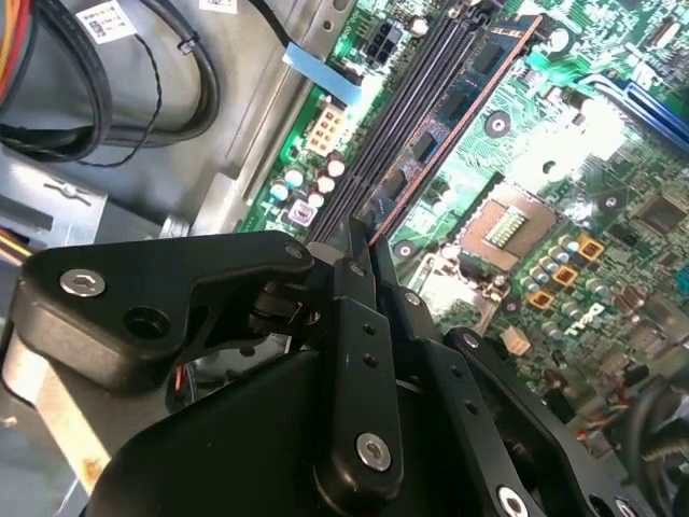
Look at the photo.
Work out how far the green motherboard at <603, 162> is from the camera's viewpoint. 20.2 cm
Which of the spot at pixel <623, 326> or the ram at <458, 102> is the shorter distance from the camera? the ram at <458, 102>
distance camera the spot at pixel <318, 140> 18.3 cm
